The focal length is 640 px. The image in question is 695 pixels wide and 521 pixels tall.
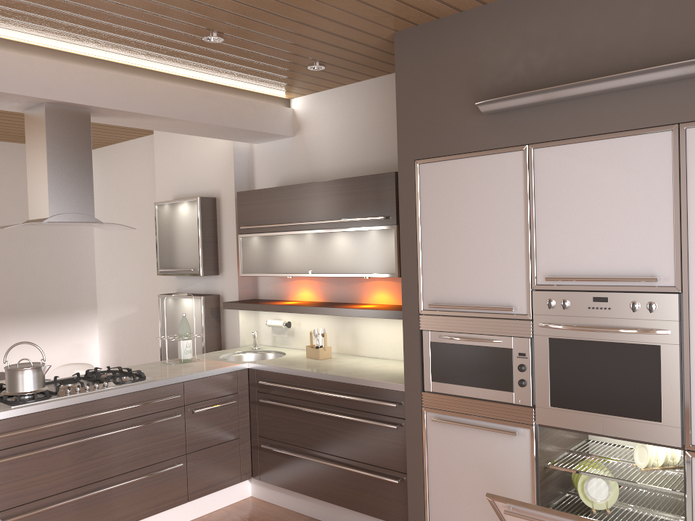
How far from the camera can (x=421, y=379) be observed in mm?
3219

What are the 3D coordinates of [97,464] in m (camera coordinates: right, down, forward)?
(-1.31, 1.07, 3.37)

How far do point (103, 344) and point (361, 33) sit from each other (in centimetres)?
458

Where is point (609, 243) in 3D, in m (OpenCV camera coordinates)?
(1.05, -0.07, 2.59)

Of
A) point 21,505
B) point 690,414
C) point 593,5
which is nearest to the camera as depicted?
point 690,414

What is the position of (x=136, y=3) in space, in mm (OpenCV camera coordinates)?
(-905, -1102, 2763)

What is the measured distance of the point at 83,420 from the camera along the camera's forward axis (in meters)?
3.32

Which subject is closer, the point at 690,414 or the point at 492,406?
the point at 690,414

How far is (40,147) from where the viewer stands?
11.1 feet

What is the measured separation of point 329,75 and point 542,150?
1.71 meters

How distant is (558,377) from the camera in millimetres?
2738

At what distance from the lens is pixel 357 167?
4214 mm

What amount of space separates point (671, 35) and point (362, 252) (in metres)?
1.96

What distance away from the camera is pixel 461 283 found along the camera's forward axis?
3.04 metres

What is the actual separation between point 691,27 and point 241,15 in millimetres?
1857

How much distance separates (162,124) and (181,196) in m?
1.29

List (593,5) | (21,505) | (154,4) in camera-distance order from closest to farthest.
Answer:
(593,5) < (154,4) < (21,505)

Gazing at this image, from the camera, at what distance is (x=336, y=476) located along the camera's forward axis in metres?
3.67

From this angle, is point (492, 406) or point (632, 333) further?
point (492, 406)

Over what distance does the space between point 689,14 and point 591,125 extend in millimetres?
506

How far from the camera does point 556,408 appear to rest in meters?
2.74

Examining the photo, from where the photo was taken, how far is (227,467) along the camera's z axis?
4008 millimetres

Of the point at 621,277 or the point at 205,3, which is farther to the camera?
the point at 205,3
